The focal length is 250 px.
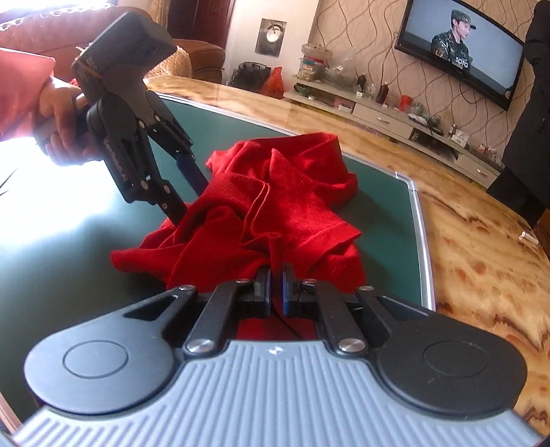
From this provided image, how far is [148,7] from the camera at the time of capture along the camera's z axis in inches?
65.46

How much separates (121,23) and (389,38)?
2209 millimetres

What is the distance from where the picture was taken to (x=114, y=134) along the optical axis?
0.461 ft

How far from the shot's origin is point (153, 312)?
70 millimetres

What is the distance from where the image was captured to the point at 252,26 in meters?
1.874

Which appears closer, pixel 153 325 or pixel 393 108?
pixel 153 325

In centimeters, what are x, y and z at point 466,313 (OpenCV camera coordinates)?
(21.9, 11.9, 21.9)

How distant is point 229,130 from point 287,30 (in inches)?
78.29

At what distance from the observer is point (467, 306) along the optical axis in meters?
0.228

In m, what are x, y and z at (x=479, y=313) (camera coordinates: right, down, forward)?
(0.244, 0.124, 0.219)

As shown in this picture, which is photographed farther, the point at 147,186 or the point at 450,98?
the point at 450,98

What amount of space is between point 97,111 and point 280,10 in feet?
7.539

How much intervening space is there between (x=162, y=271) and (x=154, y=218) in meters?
0.100

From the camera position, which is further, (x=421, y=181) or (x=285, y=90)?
(x=285, y=90)

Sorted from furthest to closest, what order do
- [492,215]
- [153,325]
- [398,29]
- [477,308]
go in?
[398,29], [492,215], [477,308], [153,325]

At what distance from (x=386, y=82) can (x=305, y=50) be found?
2.380ft

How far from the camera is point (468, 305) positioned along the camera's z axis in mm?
229

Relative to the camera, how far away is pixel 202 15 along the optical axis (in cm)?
207.3

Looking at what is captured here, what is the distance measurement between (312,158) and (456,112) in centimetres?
217.4

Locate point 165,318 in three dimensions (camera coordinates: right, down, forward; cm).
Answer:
(-3.2, 3.1, 6.4)

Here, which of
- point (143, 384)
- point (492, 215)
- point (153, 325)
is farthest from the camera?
point (492, 215)

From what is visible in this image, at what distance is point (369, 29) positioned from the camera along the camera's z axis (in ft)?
5.310

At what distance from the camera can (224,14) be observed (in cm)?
196.8
